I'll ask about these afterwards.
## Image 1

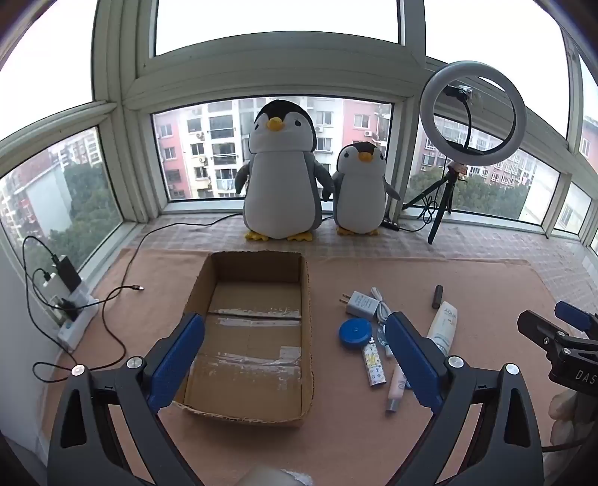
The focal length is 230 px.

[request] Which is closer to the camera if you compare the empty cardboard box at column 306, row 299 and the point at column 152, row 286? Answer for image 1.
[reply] The empty cardboard box at column 306, row 299 is in front.
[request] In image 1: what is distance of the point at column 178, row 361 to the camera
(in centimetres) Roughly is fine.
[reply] Around 8 centimeters.
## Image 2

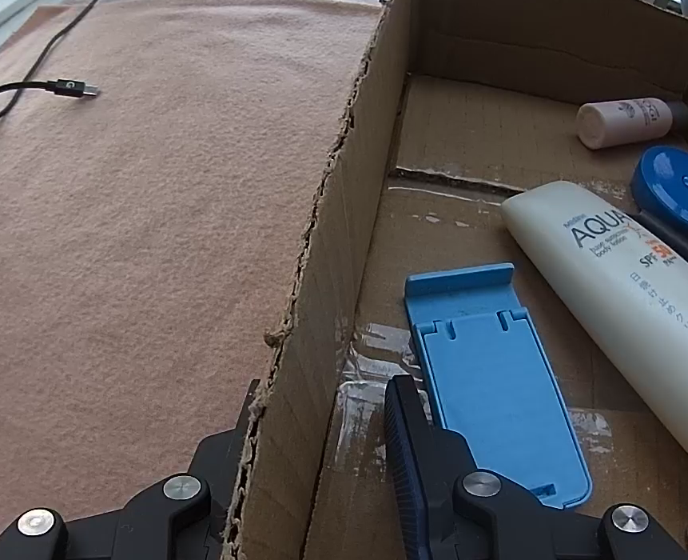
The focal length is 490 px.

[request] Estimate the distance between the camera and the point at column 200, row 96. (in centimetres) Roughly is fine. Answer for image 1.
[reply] Approximately 42 centimeters.
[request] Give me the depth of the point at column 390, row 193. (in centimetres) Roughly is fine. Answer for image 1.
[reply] I'd say 50 centimeters.
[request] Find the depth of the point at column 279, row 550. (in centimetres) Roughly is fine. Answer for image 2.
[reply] Maybe 8 centimeters.
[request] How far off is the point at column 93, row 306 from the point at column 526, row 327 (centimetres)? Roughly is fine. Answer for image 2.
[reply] Straight line: 14 centimeters.
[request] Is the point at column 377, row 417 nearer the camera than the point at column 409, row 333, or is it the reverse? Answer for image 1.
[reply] Closer: the point at column 409, row 333
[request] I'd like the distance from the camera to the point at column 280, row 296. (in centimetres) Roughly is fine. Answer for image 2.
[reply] Around 16 centimeters.
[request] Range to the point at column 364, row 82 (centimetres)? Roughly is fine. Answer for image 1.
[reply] Approximately 37 centimeters.
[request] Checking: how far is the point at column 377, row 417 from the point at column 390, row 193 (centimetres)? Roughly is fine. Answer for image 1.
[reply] Close to 46 centimeters.
